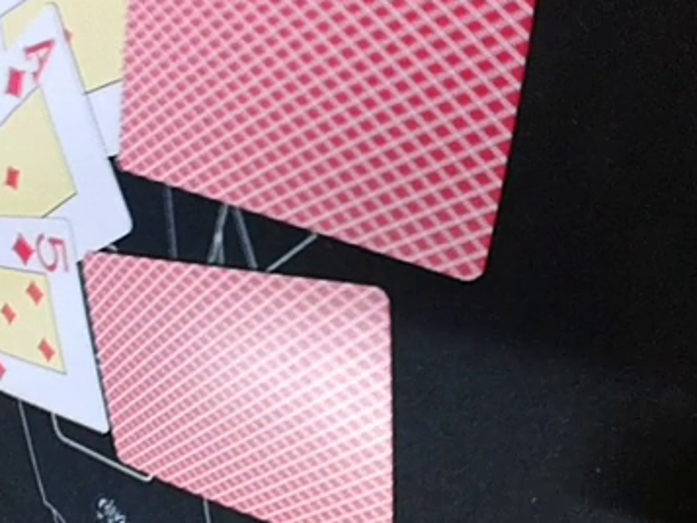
sensor-to-point [270, 363] distance (m): 0.14
point [51, 41] z distance from camera (m): 0.15
camera proximity point [184, 438] vs point [608, 168]: point [608, 168]
point [164, 401] depth value (m): 0.16
true distance point [270, 363] to point [184, 438] (m): 0.04
